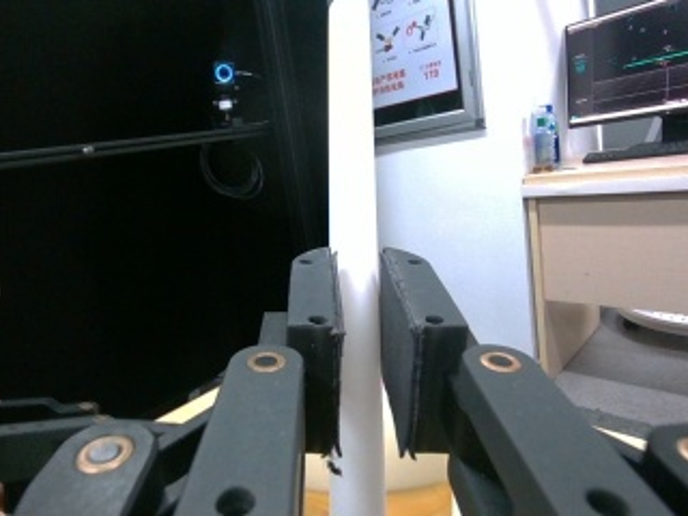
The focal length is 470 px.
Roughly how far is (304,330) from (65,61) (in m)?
1.536

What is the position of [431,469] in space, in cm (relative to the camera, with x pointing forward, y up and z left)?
(22.5, -10.1, -4.1)

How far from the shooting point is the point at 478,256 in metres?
1.640

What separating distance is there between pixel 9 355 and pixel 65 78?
2.595 ft

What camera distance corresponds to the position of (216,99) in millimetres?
1606

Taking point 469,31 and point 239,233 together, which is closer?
point 469,31

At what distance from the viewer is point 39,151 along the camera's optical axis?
123.5 cm

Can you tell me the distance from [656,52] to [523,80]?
40.9 cm

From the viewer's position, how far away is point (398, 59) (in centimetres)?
163.3

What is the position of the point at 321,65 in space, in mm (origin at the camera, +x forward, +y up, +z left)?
(1712, 707, 84)

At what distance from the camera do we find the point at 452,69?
1.509 meters

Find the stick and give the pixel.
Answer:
(351, 130)

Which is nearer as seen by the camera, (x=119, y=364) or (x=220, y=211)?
(x=119, y=364)

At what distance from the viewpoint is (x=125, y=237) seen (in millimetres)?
1424

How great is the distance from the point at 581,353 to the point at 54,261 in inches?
69.32

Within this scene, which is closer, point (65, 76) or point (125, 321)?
point (65, 76)

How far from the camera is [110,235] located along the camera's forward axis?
1392mm

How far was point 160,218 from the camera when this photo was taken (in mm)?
1498
